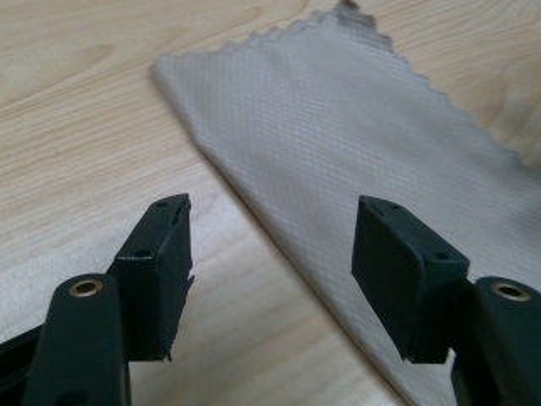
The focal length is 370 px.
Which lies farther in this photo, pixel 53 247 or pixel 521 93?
pixel 521 93

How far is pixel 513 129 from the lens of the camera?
19.3cm

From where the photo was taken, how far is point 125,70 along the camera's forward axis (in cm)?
15.6

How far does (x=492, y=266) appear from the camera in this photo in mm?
148

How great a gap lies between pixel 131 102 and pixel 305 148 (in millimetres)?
76

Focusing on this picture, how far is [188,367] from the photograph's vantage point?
0.346 feet

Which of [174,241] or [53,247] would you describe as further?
[53,247]

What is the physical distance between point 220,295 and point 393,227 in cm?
6.2

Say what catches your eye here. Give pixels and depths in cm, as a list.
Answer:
- cloth (387, 142): 16.8 cm

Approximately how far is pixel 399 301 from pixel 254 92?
118 mm

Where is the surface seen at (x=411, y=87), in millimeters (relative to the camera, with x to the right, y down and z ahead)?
(70, -58, 191)

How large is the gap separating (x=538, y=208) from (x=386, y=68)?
9.5 cm

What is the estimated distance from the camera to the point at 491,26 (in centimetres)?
23.9

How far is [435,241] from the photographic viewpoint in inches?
3.01

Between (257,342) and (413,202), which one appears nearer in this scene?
(257,342)

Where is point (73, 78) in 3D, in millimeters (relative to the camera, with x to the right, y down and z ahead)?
(-84, -53, 148)

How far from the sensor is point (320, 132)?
0.533 ft

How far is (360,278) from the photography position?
0.09 metres
